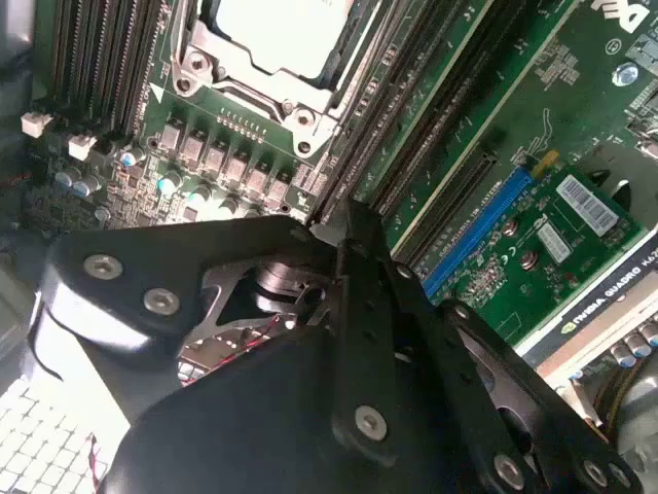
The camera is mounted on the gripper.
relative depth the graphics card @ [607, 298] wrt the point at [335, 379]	2 inches
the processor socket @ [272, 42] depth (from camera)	6 inches
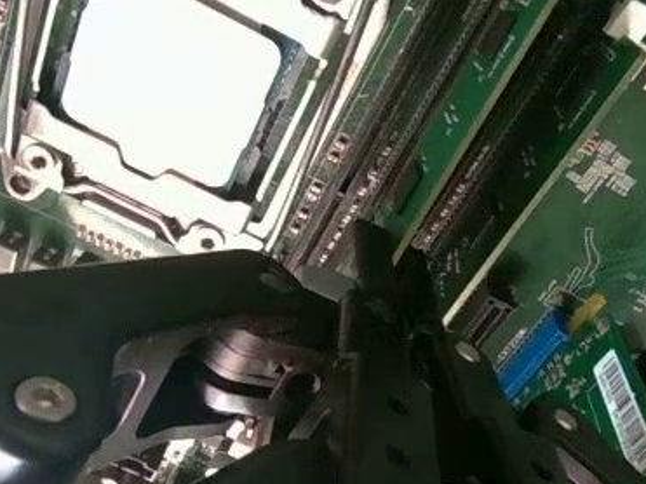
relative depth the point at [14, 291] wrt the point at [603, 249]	-3 inches
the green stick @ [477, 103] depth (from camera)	6 inches
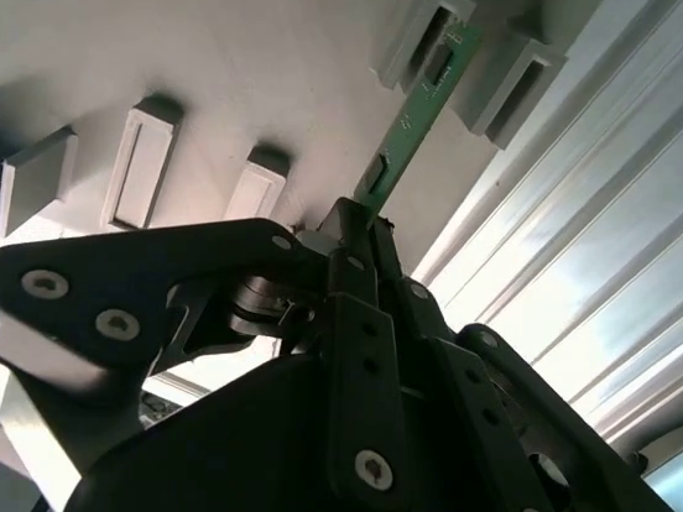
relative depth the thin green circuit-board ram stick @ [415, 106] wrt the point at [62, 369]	4 inches
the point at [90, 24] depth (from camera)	7 inches
